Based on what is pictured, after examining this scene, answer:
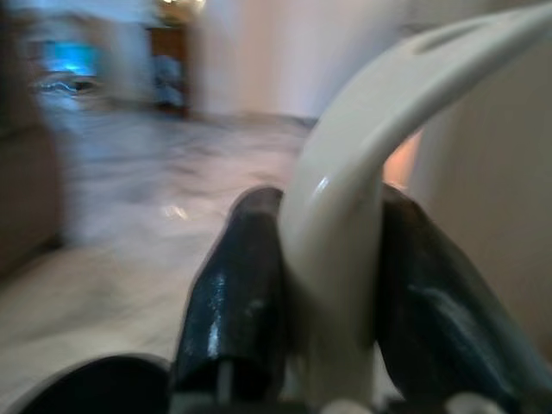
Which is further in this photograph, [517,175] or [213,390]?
[517,175]

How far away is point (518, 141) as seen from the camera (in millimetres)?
803

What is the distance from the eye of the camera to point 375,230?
0.209 feet

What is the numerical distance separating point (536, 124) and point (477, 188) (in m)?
0.182

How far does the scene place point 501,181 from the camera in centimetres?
83.9

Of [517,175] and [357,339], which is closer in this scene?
[357,339]

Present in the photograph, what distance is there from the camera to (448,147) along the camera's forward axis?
85.0cm

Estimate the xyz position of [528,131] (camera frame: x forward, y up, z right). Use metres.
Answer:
(0.793, 0.160, 0.573)

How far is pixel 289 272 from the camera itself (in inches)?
2.52

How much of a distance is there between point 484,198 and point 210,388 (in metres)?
0.942

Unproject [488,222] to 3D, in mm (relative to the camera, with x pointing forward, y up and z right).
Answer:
(883, -54, 537)

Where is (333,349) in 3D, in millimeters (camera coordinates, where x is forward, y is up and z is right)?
(70, -30, 11)

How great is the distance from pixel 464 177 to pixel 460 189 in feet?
0.105

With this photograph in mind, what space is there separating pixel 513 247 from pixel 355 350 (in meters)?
1.017

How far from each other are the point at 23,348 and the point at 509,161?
52.57 inches

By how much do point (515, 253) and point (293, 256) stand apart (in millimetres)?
1045

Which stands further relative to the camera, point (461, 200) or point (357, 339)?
point (461, 200)

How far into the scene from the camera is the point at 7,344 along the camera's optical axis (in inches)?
37.38

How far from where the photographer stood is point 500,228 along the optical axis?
2.893ft

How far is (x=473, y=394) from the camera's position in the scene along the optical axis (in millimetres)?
85

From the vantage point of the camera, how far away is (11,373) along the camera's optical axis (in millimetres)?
868
